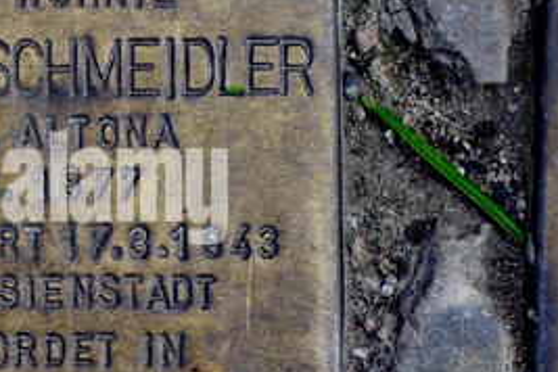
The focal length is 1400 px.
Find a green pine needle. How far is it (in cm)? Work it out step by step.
Position in the image: (448, 170)
Edge pixels: (362, 95), (525, 241)
Size in pixels = sqrt((525 - 362)^2 + (241 - 95)^2) = 219 px
Real size: about 3.6 cm
Distance from the camera = focal length * real size / size in pixels = 1400 * 3.6 / 219 = 23.0 cm
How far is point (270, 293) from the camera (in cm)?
23.0
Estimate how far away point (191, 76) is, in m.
0.229
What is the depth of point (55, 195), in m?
0.230
